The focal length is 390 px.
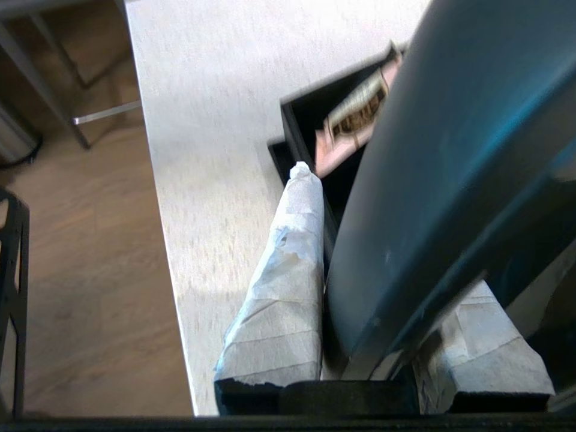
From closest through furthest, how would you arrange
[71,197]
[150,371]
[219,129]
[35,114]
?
1. [219,129]
2. [150,371]
3. [71,197]
4. [35,114]

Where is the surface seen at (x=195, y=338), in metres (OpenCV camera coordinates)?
(-0.063, 0.084, 0.272)

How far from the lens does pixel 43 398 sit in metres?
1.02

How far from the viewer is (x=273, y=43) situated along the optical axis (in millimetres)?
464

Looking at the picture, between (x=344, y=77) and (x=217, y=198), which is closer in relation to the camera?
(x=344, y=77)

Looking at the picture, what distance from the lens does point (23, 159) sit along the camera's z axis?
1.45 m

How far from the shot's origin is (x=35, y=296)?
47.17 inches

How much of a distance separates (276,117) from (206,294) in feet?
0.63

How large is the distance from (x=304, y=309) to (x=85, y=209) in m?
1.44

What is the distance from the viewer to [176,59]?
471 mm

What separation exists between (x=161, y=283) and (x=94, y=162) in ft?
1.97

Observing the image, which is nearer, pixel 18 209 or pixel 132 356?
pixel 18 209

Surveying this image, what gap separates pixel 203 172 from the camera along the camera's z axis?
36.0 cm

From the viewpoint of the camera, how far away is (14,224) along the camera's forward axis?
38.3 centimetres

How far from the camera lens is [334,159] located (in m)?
0.24

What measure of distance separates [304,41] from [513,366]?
458mm

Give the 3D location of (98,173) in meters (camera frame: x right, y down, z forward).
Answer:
(-0.668, -0.149, 1.433)
